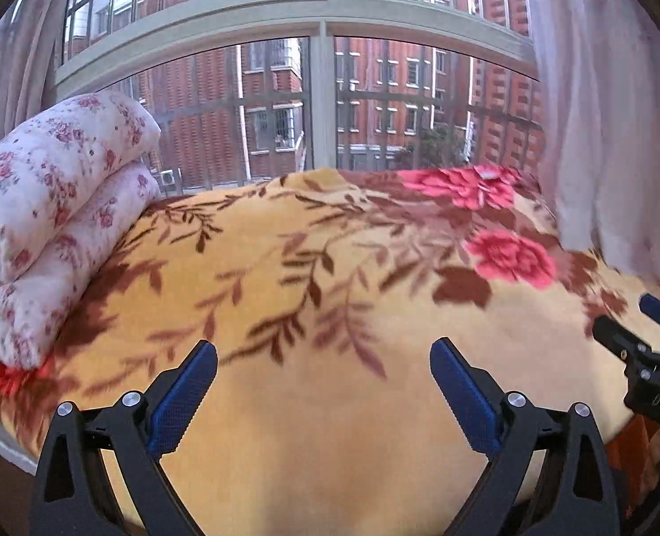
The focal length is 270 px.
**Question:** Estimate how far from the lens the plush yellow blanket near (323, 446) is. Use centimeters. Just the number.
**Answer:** 17.5

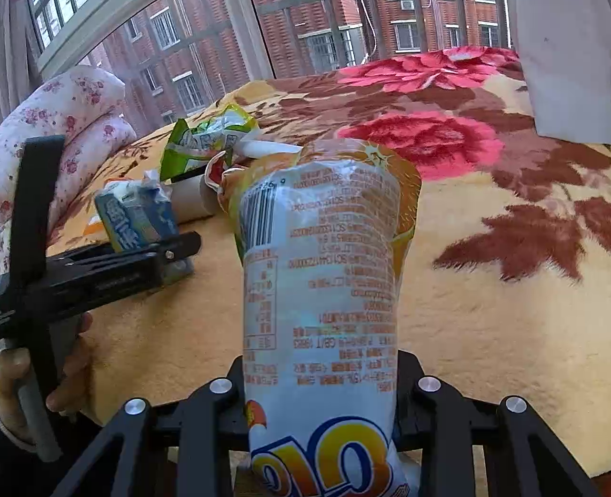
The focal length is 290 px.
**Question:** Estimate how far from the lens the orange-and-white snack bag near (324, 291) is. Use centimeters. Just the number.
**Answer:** 7.3

